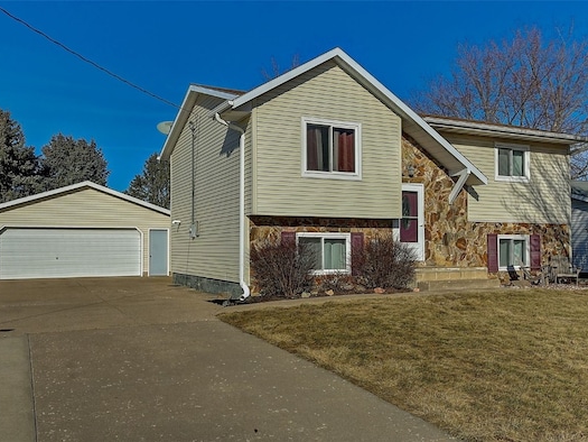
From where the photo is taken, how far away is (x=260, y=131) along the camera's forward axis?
39.8 ft

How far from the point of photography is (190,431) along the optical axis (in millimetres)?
4091

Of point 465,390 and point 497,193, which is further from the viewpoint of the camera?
point 497,193

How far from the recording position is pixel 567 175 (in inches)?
706

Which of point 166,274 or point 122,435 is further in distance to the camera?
point 166,274

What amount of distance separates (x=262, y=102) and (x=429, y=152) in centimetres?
564

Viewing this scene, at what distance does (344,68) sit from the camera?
43.9 feet

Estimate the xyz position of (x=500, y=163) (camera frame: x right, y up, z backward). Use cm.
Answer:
(662, 186, -1694)

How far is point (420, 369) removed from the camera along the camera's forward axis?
19.2 feet

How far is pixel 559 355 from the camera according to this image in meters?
6.73

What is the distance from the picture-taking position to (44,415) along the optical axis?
14.4 feet

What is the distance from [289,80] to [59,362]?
8.56 m

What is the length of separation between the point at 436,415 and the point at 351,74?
1050 centimetres

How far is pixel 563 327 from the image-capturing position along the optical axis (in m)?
8.58

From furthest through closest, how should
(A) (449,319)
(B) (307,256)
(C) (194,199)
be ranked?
(C) (194,199) → (B) (307,256) → (A) (449,319)

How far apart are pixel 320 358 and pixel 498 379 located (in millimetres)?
1993

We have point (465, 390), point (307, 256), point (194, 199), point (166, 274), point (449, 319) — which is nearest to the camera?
point (465, 390)

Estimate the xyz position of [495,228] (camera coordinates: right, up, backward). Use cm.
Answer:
(624, -22, -1632)

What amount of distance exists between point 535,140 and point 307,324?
12429 mm

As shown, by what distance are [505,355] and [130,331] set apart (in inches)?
212

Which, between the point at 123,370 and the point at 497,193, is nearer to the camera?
the point at 123,370

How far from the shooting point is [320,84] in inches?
514

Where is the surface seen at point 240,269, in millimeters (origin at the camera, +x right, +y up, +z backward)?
(-1299, -1174, -12514)
